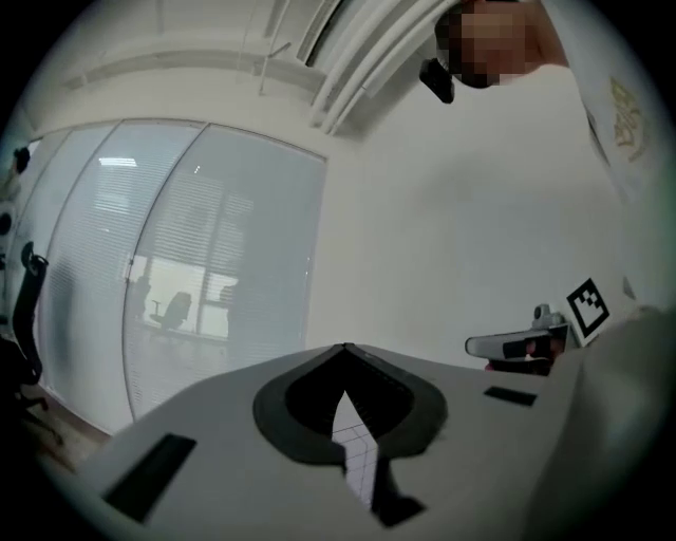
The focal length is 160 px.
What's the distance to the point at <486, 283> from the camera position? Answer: Approximately 410mm.
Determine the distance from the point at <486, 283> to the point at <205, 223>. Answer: Approximately 1315mm.
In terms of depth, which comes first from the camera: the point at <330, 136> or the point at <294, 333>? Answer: The point at <294, 333>.
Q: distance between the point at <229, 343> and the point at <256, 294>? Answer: Approximately 305mm.
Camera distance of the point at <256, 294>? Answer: Approximately 811mm.
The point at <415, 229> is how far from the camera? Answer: Approximately 709mm.
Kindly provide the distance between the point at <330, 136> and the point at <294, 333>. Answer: Approximately 1742mm.
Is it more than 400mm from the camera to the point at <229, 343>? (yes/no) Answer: Yes.
